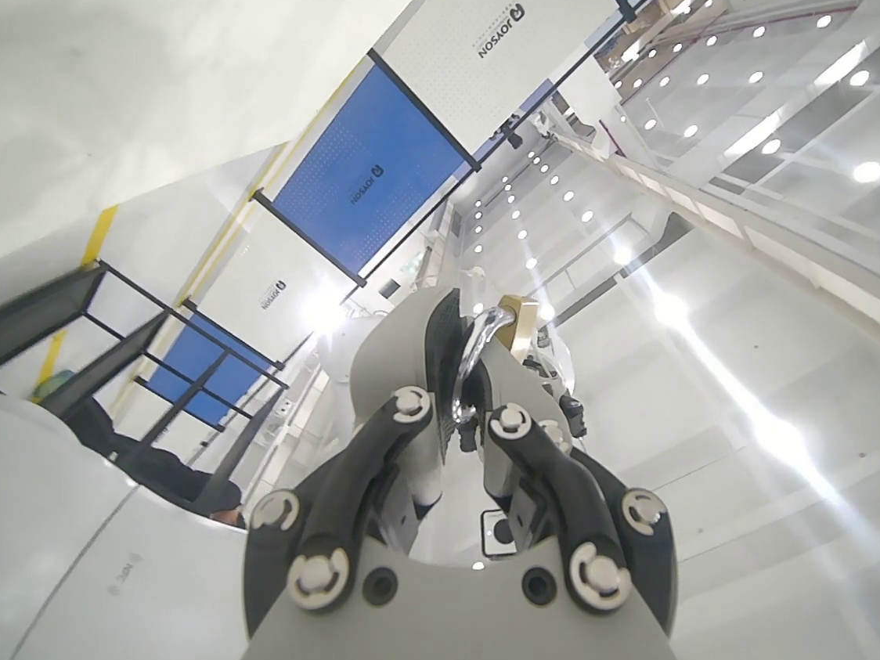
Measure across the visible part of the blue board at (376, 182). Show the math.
Real size: about 97.9 cm
Endpoints: (322, 134), (412, 213)
Size in pixels = sqrt((412 - 322)^2 + (213 - 134)^2) = 120 px
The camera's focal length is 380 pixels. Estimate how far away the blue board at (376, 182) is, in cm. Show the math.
Depth = focal length * real size / size in pixels = 380 * 97.9 / 120 = 310.0 cm
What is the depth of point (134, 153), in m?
0.279
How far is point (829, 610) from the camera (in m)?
4.848
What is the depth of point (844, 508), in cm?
533.9
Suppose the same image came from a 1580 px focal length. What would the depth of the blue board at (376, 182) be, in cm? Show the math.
Depth = focal length * real size / size in pixels = 1580 * 97.9 / 120 = 1289.0 cm
